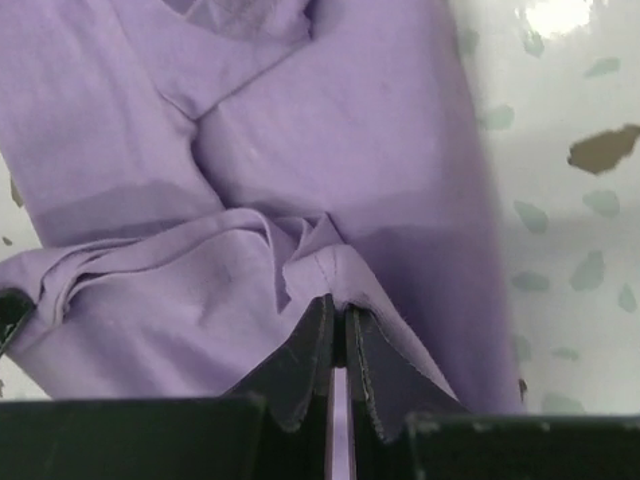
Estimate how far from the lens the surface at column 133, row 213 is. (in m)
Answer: about 0.235 metres
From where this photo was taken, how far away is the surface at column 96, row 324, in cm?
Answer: about 23.0 centimetres
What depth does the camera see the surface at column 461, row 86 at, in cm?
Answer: about 15.4 centimetres
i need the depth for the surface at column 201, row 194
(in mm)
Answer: about 208 millimetres
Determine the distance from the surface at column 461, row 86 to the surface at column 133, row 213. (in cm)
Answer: about 15.1 centimetres
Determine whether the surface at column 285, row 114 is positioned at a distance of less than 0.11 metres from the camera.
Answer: no
